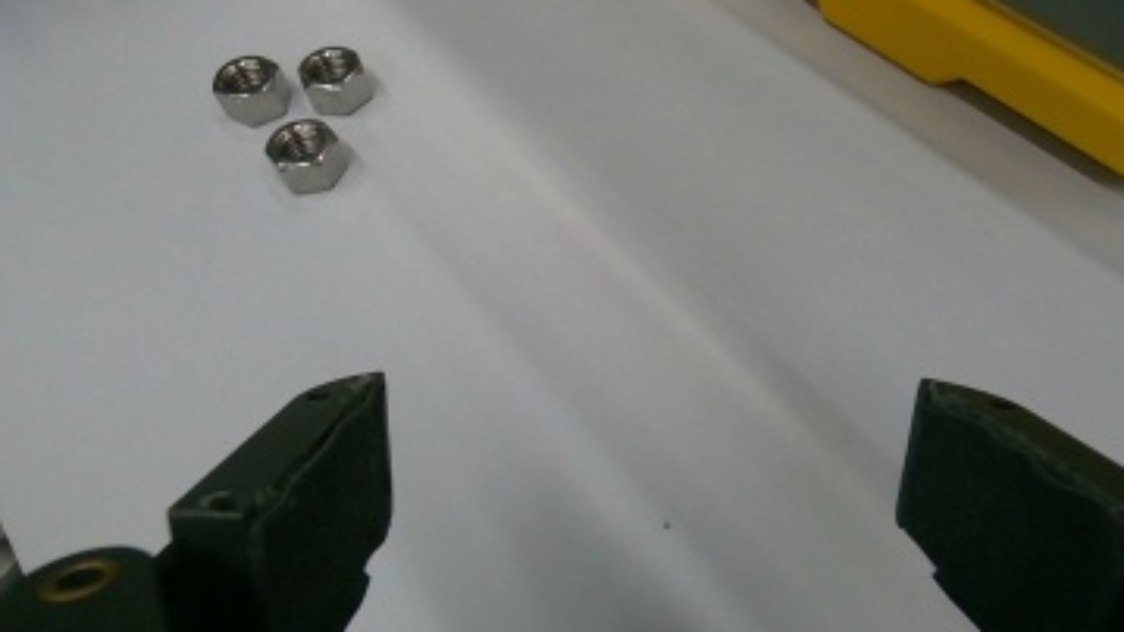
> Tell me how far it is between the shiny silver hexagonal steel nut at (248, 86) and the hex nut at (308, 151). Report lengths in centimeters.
4.0 cm
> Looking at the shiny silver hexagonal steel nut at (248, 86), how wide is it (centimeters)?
2.1 cm
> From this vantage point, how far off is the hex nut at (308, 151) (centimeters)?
22.6 cm
